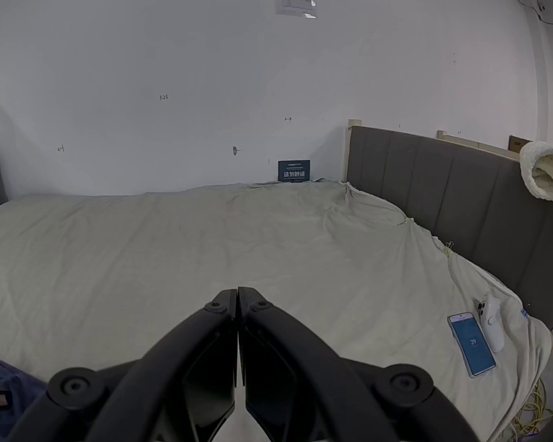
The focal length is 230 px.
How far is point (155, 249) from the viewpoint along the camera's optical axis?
0.578 metres

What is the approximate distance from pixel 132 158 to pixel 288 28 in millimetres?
1038

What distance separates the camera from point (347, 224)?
2.424ft

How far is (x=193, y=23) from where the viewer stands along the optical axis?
764 mm

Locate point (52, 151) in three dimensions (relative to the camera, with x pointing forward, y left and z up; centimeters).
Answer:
(81.9, 121.8, 34.6)

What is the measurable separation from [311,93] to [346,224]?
0.732 metres

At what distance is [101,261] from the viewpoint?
490 millimetres

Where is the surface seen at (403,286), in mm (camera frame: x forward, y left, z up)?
(475, -290, -154)

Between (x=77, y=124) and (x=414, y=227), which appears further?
(x=77, y=124)

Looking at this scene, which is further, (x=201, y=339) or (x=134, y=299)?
(x=134, y=299)

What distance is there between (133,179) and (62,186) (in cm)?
48.4

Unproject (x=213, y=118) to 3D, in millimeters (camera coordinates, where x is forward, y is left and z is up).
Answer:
(998, 294, 489)

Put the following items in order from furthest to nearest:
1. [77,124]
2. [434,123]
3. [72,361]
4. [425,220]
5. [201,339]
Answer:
[434,123], [77,124], [425,220], [72,361], [201,339]

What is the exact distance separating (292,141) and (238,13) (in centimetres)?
71.5

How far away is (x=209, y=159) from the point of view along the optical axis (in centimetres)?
108.0

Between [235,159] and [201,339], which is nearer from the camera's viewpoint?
[201,339]

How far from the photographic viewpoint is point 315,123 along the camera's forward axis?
113.1cm

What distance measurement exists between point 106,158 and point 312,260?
1092 mm

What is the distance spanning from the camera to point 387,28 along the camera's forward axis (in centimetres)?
96.3

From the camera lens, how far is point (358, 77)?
1067mm

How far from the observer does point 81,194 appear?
0.967 metres

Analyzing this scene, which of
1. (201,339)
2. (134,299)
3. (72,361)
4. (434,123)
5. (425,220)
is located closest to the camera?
(201,339)

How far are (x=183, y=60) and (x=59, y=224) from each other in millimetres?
915
